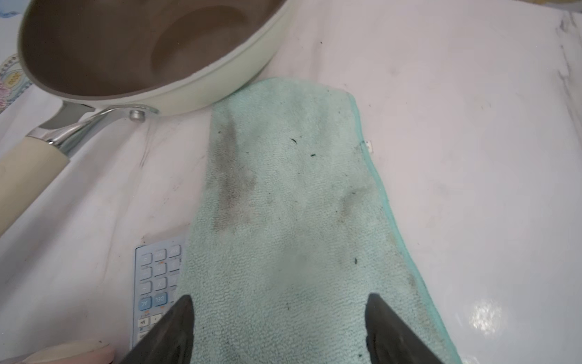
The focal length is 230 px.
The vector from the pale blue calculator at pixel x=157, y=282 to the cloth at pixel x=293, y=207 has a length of 124 millimetres.
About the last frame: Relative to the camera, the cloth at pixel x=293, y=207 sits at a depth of 209 millimetres.
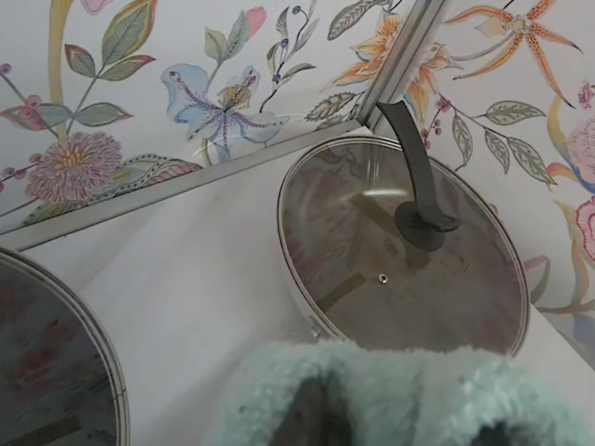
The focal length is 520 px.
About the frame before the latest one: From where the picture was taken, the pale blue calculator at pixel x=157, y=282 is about 186 millimetres away.
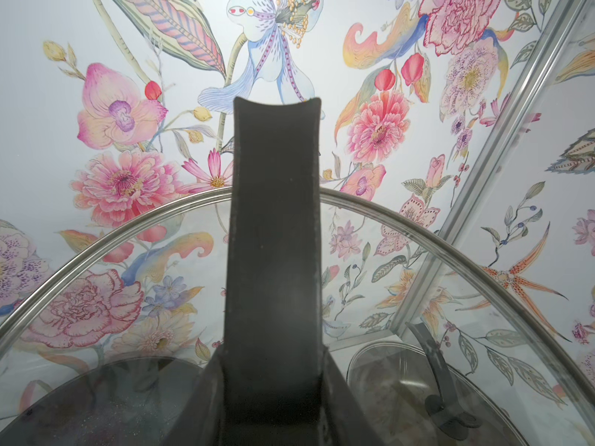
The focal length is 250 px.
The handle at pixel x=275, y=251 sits 81 millimetres from the camera.
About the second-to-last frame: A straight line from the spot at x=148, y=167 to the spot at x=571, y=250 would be 573 millimetres long.
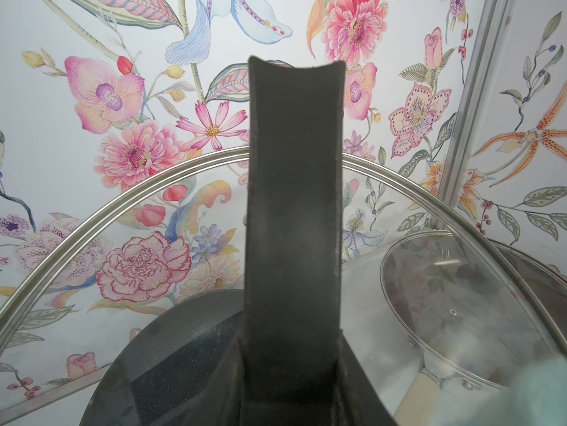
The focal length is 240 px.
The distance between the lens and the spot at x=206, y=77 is 352 millimetres.
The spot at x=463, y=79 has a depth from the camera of 526 millimetres.
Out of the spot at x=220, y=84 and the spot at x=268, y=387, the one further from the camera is the spot at x=220, y=84.
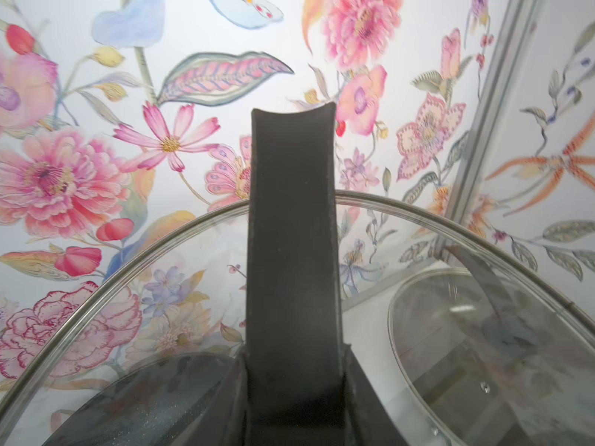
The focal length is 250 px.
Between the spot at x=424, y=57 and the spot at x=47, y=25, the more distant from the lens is the spot at x=424, y=57.
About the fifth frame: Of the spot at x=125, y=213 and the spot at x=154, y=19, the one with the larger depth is the spot at x=125, y=213.
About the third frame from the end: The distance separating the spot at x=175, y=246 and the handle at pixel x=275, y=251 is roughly 342 millimetres.
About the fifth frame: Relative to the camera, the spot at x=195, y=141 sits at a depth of 300 millimetres.
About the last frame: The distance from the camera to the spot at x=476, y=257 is 167 millimetres.
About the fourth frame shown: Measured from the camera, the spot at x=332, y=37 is 392 millimetres away.
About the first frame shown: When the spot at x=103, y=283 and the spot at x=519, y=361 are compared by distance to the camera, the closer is the spot at x=519, y=361.
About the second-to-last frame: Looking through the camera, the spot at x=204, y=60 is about 343 millimetres away.
